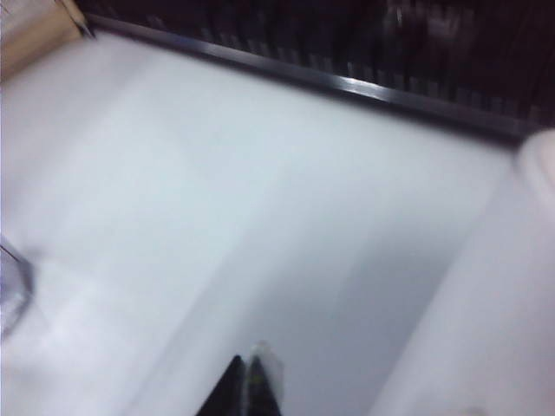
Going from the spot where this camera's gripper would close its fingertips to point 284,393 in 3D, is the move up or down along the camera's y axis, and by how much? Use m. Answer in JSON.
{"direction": "down", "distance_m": 0.049}

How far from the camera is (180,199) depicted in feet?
0.81

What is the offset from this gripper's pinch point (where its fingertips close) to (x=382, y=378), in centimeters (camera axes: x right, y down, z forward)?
(5.5, 4.1, 8.4)

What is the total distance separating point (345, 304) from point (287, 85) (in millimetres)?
164

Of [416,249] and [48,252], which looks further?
[48,252]

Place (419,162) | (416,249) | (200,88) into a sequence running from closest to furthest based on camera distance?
(416,249) < (419,162) < (200,88)

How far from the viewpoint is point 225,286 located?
0.702 ft

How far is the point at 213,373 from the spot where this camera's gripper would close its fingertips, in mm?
109

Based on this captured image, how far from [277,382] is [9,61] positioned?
1.080 ft

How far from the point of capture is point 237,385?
0.08 m

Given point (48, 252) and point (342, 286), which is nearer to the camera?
point (342, 286)

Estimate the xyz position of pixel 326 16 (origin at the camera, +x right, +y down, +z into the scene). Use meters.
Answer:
(0.028, -0.120, 0.250)

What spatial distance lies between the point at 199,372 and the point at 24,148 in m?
0.22

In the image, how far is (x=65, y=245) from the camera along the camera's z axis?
24.3cm

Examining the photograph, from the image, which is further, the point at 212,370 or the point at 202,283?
the point at 202,283

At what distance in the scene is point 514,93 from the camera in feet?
0.66

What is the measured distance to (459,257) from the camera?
0.668 ft

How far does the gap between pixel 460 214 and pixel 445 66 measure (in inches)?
3.23

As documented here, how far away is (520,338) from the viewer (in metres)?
0.17

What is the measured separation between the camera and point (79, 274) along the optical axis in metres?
0.23

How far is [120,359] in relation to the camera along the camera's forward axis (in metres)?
0.20

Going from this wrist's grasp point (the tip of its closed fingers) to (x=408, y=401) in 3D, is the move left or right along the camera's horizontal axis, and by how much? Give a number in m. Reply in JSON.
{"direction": "right", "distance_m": 0.063}

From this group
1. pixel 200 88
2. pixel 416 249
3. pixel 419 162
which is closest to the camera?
pixel 416 249

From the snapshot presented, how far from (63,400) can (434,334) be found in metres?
0.18

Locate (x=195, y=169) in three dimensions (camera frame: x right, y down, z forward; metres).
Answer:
(-0.057, -0.024, 0.259)

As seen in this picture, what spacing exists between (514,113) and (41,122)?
0.32m

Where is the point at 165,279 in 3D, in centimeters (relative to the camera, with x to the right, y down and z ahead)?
(-6.6, 4.1, 22.1)
